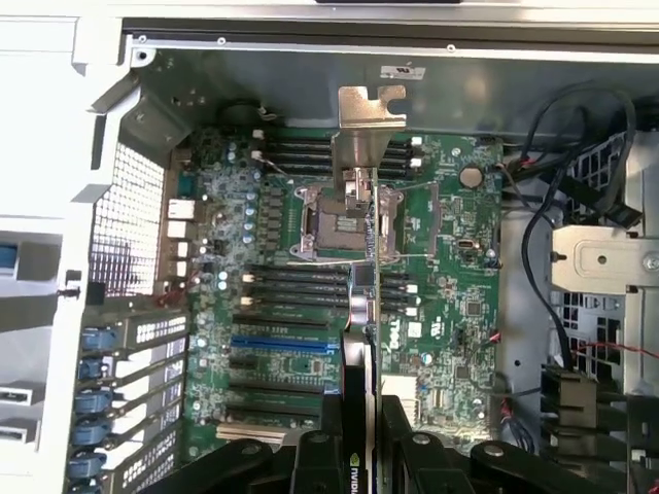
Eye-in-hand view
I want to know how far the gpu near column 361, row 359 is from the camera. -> 5.1 inches
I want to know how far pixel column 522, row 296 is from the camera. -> 14.5 inches
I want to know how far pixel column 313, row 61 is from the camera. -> 10.3 inches
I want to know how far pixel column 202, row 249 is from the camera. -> 14.9 inches
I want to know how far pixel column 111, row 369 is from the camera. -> 10.7 inches
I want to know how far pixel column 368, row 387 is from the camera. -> 5.0 inches
